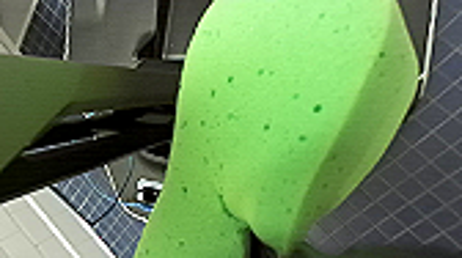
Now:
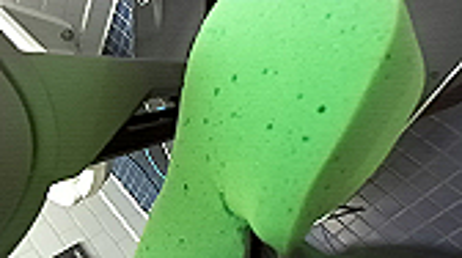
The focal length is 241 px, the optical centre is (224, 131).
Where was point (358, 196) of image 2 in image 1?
hidden
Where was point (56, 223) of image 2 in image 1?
out of view
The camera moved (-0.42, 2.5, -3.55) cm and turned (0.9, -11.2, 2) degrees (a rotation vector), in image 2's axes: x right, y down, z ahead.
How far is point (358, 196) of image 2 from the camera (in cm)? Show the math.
Match in image 1: hidden, so can't triangulate
Depth by eye ≈ 64.1 cm
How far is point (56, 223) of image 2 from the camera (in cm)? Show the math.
Match in image 1: out of view, so can't triangulate
Depth by eye ≈ 97.4 cm
